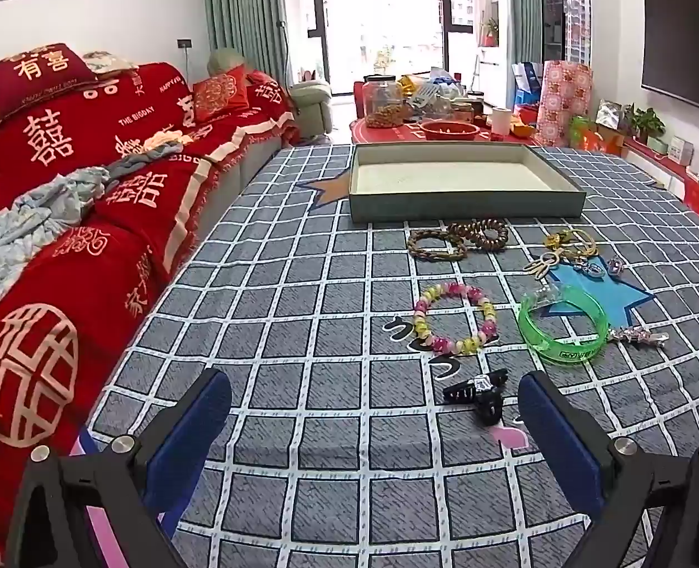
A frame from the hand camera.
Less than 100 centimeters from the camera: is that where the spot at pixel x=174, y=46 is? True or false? false
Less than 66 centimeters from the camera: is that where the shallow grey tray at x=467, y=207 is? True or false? true
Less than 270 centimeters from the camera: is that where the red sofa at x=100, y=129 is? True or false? true
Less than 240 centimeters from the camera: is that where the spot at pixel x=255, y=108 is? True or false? true
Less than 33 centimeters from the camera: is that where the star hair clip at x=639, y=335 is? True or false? true
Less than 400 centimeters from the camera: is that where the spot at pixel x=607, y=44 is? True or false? true
